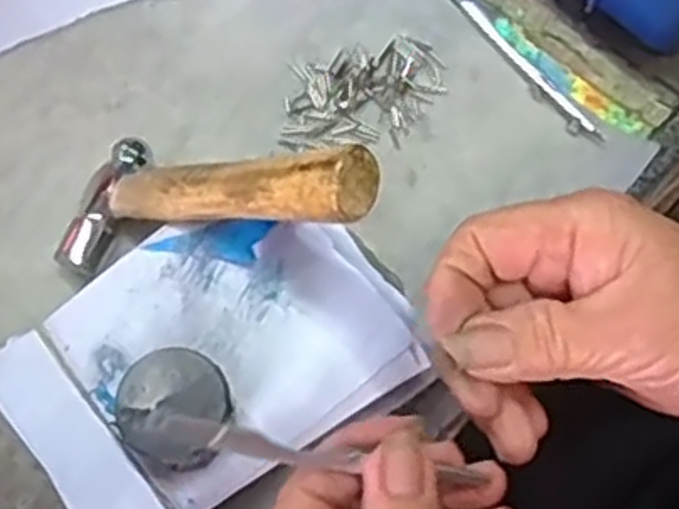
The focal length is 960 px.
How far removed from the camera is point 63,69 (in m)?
0.43

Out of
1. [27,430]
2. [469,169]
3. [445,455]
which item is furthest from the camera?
[469,169]

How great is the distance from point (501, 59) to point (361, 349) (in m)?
0.17

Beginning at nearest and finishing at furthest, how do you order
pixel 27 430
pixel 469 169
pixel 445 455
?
1. pixel 445 455
2. pixel 27 430
3. pixel 469 169

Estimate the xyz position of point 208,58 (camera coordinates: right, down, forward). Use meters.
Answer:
(-0.061, -0.091, 0.439)

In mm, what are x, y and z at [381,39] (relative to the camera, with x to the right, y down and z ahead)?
(19, -99, 444)

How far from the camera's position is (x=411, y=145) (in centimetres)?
42.6

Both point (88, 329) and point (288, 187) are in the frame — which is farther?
point (88, 329)

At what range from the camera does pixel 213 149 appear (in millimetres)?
421

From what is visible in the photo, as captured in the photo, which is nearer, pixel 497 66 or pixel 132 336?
pixel 132 336

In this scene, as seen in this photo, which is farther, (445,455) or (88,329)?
(88,329)

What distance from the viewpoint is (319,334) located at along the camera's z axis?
34.9cm

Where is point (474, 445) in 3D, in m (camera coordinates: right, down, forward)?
(0.041, 0.058, 0.300)

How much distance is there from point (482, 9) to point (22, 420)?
274 mm

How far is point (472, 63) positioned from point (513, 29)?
0.03 meters

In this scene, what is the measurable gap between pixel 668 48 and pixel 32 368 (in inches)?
11.98

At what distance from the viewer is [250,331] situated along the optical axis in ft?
1.15

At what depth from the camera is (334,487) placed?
27.6 cm

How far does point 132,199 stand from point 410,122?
0.429 ft

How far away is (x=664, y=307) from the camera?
10.79 inches

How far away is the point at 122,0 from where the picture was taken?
0.45 m

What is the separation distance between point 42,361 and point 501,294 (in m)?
0.17

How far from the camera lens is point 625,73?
0.44m
